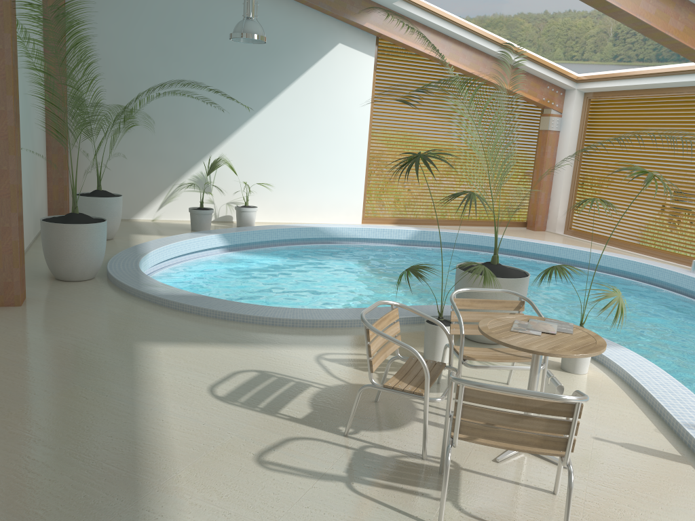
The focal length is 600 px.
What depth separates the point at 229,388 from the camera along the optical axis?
4095 mm

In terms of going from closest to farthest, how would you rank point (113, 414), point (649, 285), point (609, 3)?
point (113, 414) → point (609, 3) → point (649, 285)

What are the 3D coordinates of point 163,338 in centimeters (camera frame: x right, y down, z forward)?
(-151, 64, 494)

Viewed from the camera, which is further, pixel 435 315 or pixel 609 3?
pixel 609 3

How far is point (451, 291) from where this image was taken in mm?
8358

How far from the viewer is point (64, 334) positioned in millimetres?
4879

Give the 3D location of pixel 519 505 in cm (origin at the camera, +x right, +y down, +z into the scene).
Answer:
(86, 122, 300)

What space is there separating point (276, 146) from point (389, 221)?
2.90m

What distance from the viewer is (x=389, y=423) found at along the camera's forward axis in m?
3.76

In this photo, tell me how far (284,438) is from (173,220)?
8.16 m

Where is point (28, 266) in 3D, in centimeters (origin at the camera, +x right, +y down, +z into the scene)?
(-369, 7, 696)

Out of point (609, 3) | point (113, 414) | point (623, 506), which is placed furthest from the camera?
point (609, 3)

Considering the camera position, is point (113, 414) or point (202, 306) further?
point (202, 306)

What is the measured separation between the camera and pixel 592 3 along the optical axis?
23.2ft

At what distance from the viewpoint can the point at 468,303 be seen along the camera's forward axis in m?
4.26

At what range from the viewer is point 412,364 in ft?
12.4

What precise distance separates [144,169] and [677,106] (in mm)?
9571

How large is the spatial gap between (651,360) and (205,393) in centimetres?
454

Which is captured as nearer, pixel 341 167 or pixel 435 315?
pixel 435 315

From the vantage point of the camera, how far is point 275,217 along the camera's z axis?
11.6 meters

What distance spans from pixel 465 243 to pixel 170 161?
5.71 metres

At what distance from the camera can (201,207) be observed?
33.3 feet

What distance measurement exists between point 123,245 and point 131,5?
4.32 metres
